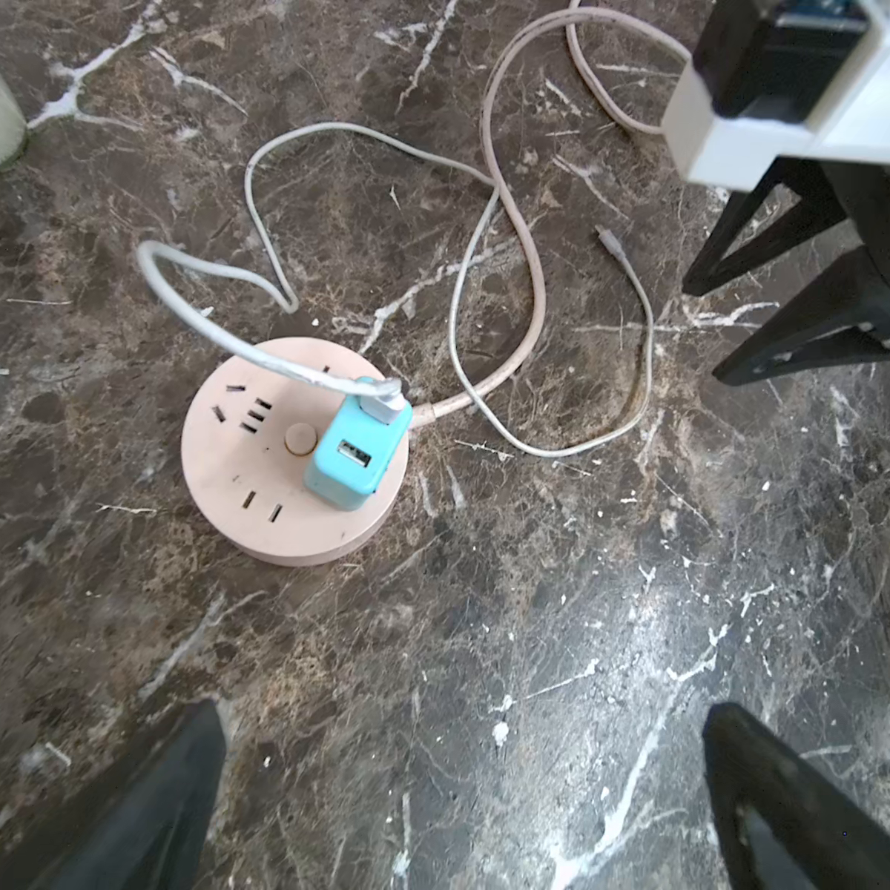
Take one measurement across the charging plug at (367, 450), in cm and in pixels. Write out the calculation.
Actual span ≈ 2.5 cm
Edges: (327, 429), (389, 462)
Apparent span = √((389 - 327)² + (462 - 429)²) = 70 px
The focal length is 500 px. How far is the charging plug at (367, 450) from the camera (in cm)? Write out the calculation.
Depth = focal length × actual span / apparent span = 500 × 2.5 / 70 = 17.9 cm
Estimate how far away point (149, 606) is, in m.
0.222
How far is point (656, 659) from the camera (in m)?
0.267
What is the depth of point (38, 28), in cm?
30.3
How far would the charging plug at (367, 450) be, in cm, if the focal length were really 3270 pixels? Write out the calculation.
Depth = focal length × actual span / apparent span = 3270 × 2.5 / 70 = 116.8 cm
